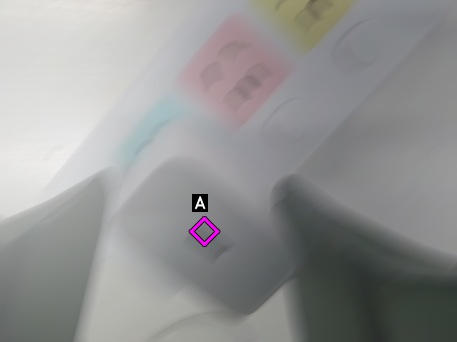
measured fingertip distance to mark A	4.2 centimetres
